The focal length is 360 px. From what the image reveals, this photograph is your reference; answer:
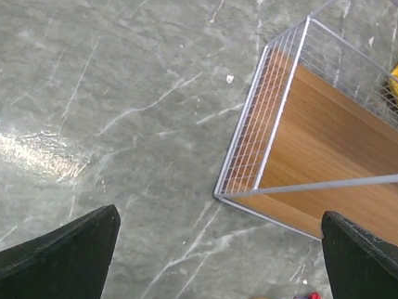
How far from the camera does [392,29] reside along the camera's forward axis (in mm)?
545

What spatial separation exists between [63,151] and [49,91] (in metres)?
0.056

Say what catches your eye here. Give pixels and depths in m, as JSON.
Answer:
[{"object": "shelf", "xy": [336, 153], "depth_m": 0.450}]

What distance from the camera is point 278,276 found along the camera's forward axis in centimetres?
40.9

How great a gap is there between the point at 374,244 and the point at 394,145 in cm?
46.0

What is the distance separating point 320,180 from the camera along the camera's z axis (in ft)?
1.425

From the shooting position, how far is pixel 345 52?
499mm

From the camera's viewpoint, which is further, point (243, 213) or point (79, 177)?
point (243, 213)

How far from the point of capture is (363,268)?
94 mm

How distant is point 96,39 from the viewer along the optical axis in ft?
1.211

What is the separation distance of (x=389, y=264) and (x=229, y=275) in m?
0.324

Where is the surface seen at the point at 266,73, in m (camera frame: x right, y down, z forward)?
(0.079, -0.088, 0.424)

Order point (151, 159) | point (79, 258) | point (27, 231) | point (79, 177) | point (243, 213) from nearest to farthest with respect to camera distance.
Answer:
1. point (79, 258)
2. point (27, 231)
3. point (79, 177)
4. point (151, 159)
5. point (243, 213)

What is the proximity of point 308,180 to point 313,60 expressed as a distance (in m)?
0.162

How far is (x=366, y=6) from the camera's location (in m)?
0.527

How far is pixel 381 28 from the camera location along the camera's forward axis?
0.534 m

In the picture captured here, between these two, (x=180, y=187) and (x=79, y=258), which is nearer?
(x=79, y=258)

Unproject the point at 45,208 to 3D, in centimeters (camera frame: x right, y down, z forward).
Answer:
(-13.5, 5.3, 33.0)
